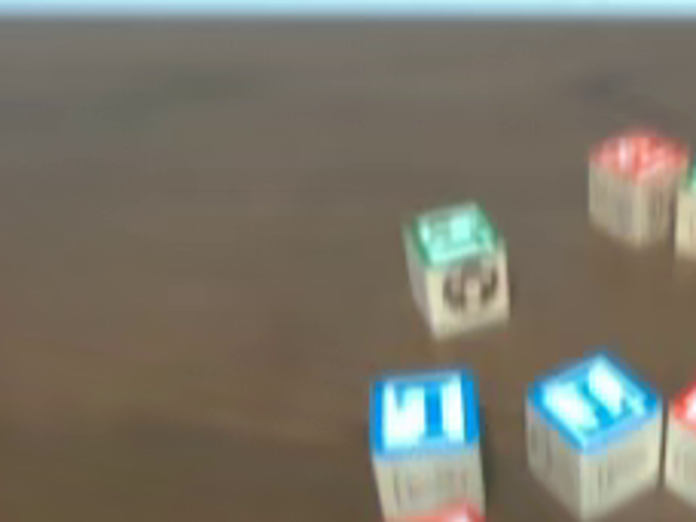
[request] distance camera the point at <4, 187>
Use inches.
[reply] 19.5 inches.
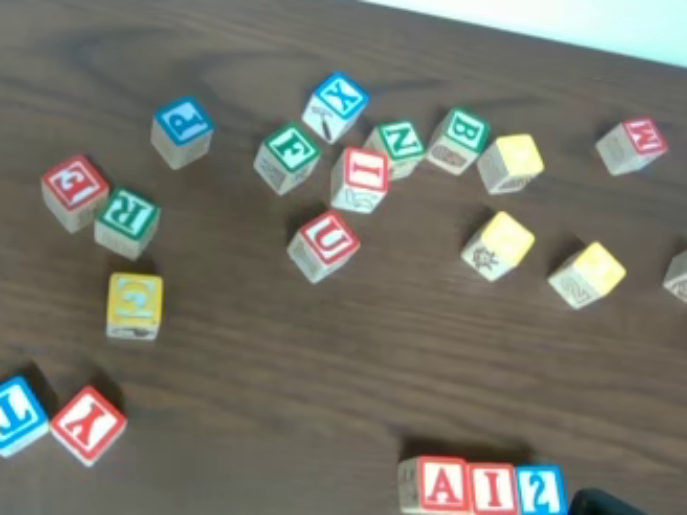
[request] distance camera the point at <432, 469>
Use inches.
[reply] 15.6 inches.
